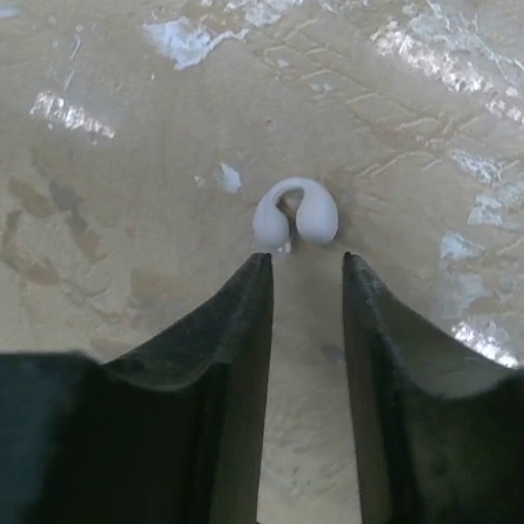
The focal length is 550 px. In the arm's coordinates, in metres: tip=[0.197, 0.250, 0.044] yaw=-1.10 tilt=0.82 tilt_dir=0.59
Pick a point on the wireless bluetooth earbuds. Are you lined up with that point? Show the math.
Wireless bluetooth earbuds: pixel (299, 192)
Going straight down, the gripper lands at: (321, 248)
Gap right in the image ~ -0.007 m
Gap up in the image ~ 0.018 m
Image right, in the arm's axes = (cos(yaw), sin(yaw)) = (cos(-1.10), sin(-1.10)) = (0.454, -0.891)
Image up, in the arm's axes = (-sin(yaw), cos(yaw)) = (0.891, 0.454)
Move = gap right * image right + gap up * image up = -0.007 * (0.454, -0.891) + 0.018 * (0.891, 0.454) = (0.013, 0.014) m
Goal = tip + move = (0.197, 0.250) + (0.013, 0.014) = (0.210, 0.264) m
Length of the move = sqrt(0.013**2 + 0.014**2) = 0.019 m
Lined up (within 0.02 m)? 0.019 < 0.02, so yes
